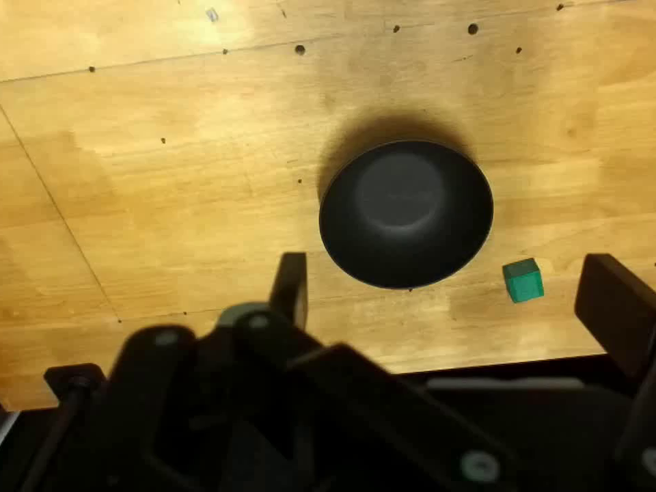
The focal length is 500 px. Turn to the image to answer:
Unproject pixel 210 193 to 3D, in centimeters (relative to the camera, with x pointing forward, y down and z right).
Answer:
(55.7, -5.8, -12.8)

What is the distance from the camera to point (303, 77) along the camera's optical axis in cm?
47.9

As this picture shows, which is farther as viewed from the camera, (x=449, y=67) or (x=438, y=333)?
(x=438, y=333)

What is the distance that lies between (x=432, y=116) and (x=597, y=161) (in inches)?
7.29

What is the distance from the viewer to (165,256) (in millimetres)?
604

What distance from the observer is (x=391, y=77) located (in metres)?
0.47

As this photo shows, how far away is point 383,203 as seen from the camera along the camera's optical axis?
0.54 m

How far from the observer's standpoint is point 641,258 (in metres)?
0.58

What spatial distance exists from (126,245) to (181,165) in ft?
0.42

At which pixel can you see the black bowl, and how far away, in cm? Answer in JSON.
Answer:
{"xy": [404, 212], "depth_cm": 54.4}

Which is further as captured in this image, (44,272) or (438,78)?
(44,272)

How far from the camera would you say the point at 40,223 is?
1.907 feet

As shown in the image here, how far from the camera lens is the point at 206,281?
62.0 cm

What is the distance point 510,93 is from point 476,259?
0.647 feet

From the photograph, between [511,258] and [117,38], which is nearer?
[117,38]

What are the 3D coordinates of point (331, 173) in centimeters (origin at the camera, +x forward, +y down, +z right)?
(53.3, -7.7, 0.4)

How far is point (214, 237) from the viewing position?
23.13 inches

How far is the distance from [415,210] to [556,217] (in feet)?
0.54
